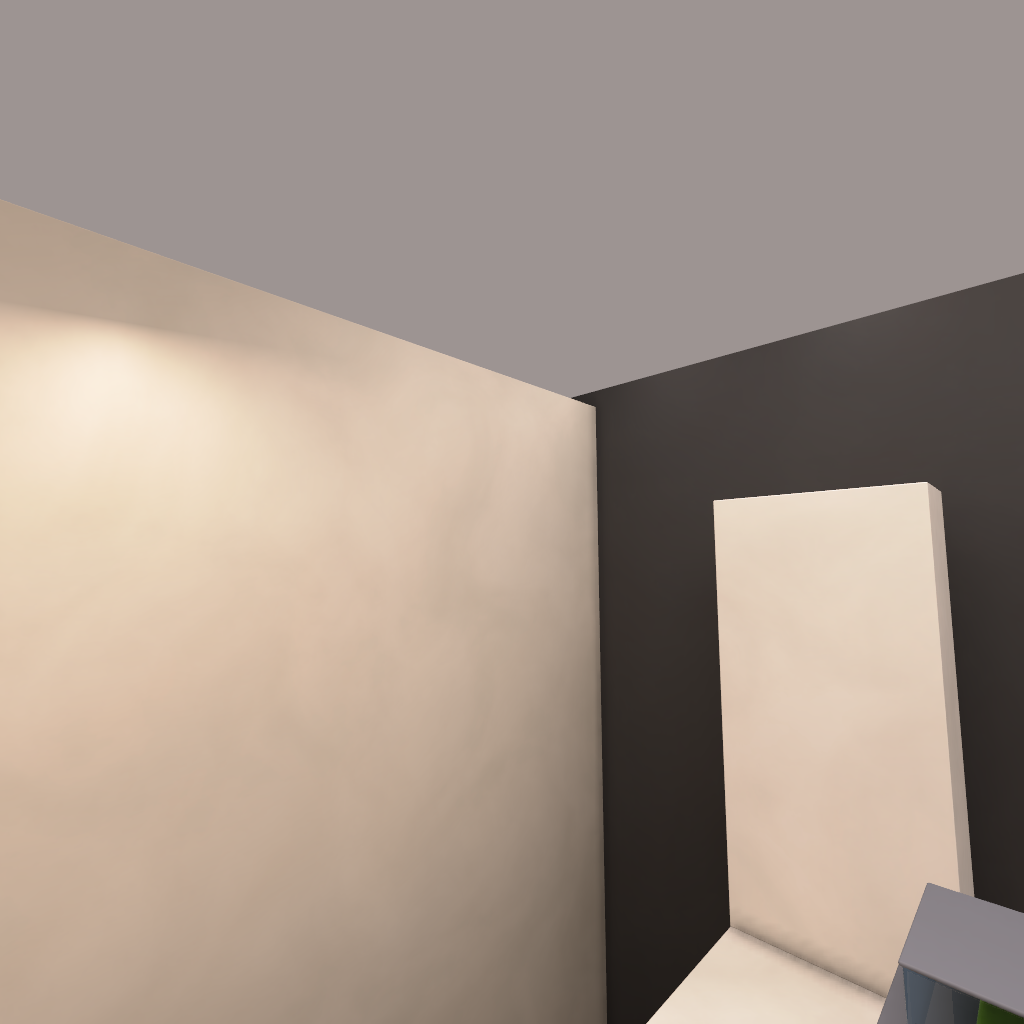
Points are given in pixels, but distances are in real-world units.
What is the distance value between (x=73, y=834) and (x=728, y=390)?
1.490m

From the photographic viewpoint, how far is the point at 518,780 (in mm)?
1306

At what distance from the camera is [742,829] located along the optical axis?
101.9 cm

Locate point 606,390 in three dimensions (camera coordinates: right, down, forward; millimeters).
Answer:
(284, -365, 1625)

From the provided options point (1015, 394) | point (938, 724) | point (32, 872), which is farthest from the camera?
point (1015, 394)

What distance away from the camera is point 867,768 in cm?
88.9

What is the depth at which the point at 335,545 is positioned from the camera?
101.1cm

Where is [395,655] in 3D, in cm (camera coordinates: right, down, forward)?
(-23.4, 28.8, 108.7)

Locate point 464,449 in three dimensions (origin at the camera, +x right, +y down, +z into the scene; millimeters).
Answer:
(-110, -145, 1257)

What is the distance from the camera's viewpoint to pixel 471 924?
1.174 meters

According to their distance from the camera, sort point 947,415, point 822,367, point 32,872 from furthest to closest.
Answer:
1. point 822,367
2. point 947,415
3. point 32,872

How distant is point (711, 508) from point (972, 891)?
0.835 m

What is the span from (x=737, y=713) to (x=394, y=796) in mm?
686

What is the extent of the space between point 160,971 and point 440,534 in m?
0.813

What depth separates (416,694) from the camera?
1.116 metres

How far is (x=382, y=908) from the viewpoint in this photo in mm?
1027

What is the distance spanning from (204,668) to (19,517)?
31.8cm

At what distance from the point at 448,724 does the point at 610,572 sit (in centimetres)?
64.9

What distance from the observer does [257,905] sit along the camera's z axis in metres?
0.871

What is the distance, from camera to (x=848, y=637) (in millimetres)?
920

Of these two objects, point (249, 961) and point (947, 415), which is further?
point (947, 415)

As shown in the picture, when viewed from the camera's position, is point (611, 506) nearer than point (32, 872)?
No

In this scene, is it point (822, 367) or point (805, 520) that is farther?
point (822, 367)
